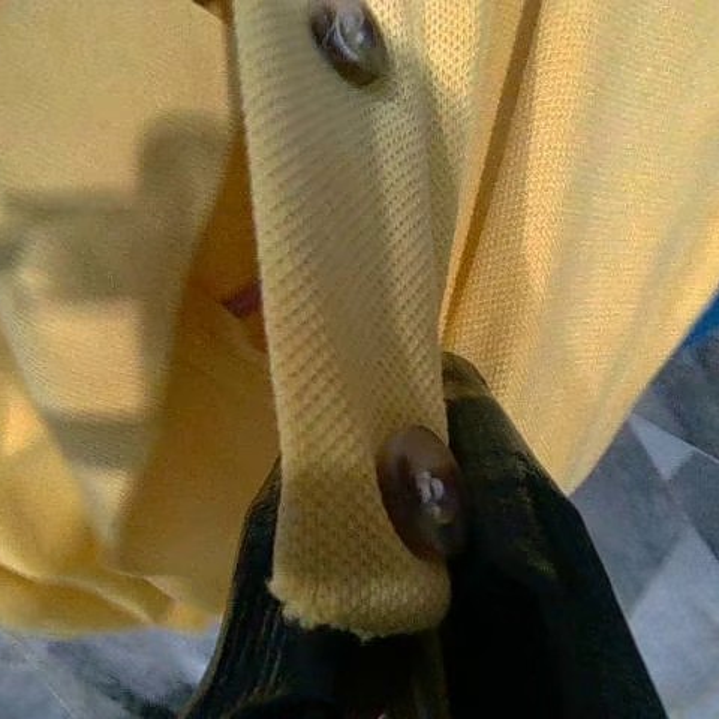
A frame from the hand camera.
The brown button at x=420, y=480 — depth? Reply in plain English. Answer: The brown button at x=420, y=480 sits about 6 cm away.
